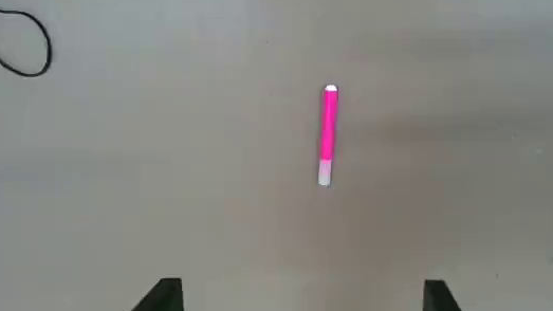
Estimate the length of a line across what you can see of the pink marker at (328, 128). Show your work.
Physical size ≈ 13.4 cm
Edges: (325, 185), (331, 85)
Size in pixels = √((331 − 325)² + (185 − 85)²) = 100 px
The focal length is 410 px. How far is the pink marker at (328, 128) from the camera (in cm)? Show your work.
Depth = focal length × physical size / size in pixels = 410 × 13.4 / 100 = 54.9 cm
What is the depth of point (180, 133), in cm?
53.6
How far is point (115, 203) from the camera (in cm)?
56.4
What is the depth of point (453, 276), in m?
0.614
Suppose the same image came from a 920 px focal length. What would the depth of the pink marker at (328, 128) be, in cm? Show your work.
Depth = focal length × physical size / size in pixels = 920 × 13.4 / 100 = 123.3 cm
